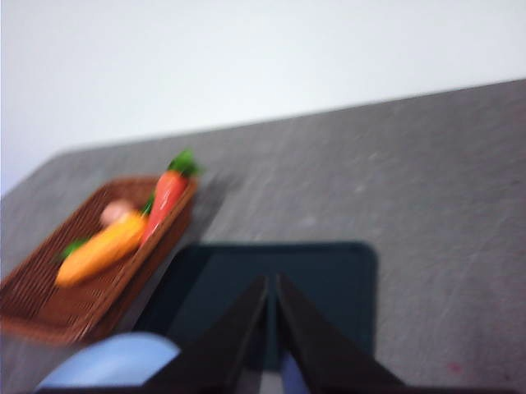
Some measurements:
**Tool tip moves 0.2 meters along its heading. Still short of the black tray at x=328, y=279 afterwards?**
Yes

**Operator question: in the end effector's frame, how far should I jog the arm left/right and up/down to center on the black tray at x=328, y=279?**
Right: 0.064 meters and down: 0.161 meters

